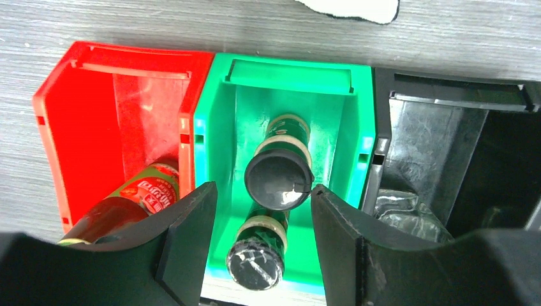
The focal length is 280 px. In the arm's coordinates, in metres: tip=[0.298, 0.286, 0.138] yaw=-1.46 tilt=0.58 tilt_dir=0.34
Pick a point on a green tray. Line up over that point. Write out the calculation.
Green tray: pixel (243, 95)
Where the gripper would land: (264, 180)
Error right in the picture ~ -0.035 m
Error up in the picture ~ 0.038 m
Picture right, in the arm's axes = (cos(yaw), sin(yaw)) = (cos(-1.46), sin(-1.46)) = (0.111, -0.994)
Picture up, in the arm's axes = (-sin(yaw), cos(yaw)) = (0.994, 0.111)
Move = error right * picture right + error up * picture up = -0.035 * (0.111, -0.994) + 0.038 * (0.994, 0.111) = (0.034, 0.039) m
Target = tip + move = (0.298, 0.286) + (0.034, 0.039) = (0.332, 0.325) m
Length of the move = sqrt(0.034**2 + 0.039**2) = 0.052 m
Lined up already (within 0.02 m)? 0.052 >= 0.02, so no
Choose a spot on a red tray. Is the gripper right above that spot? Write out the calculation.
Red tray: pixel (117, 95)
Where the gripper would land: (264, 180)
Error right in the picture ~ -0.161 m
Error up in the picture ~ 0.037 m
Picture right, in the arm's axes = (cos(yaw), sin(yaw)) = (cos(-1.46), sin(-1.46)) = (0.111, -0.994)
Picture up, in the arm's axes = (-sin(yaw), cos(yaw)) = (0.994, 0.111)
Move = error right * picture right + error up * picture up = -0.161 * (0.111, -0.994) + 0.037 * (0.994, 0.111) = (0.019, 0.164) m
Target = tip + move = (0.298, 0.286) + (0.019, 0.164) = (0.317, 0.450) m
Length of the move = sqrt(0.019**2 + 0.164**2) = 0.165 m
Lined up (within 0.02 m)? 0.165 >= 0.02, so no
